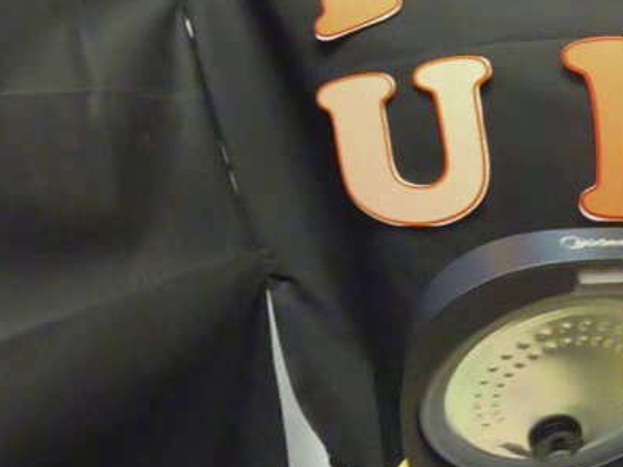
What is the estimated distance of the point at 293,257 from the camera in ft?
3.572

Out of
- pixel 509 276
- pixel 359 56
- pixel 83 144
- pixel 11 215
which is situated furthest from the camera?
pixel 359 56

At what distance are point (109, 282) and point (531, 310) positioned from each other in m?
0.654

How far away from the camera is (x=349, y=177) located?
0.958m

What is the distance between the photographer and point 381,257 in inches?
38.05

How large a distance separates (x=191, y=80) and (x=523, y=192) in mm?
716

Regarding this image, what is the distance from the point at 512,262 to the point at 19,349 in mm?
608

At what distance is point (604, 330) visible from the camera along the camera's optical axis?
27.2cm

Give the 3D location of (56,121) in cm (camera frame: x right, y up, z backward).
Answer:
(-38.9, 21.0, -70.5)

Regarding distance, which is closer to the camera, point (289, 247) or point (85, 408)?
point (85, 408)

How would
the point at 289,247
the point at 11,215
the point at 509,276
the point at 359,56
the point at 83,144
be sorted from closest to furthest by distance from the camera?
the point at 509,276, the point at 11,215, the point at 83,144, the point at 359,56, the point at 289,247

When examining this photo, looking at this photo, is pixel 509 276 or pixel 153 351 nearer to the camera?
pixel 509 276

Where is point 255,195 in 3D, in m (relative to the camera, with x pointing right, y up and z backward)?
(-0.118, 0.094, -1.078)

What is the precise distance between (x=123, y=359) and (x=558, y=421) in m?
0.648

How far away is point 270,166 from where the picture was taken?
1.057 m

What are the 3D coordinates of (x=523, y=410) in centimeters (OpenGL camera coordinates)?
(15.7, -14.2, -32.8)

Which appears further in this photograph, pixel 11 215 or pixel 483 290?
pixel 11 215

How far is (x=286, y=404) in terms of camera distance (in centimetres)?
117.5

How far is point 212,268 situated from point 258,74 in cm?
47.4

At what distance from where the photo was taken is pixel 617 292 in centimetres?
24.5

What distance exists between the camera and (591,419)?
0.314m

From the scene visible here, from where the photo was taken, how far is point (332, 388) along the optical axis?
114.1 cm

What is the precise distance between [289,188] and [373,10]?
1.465ft
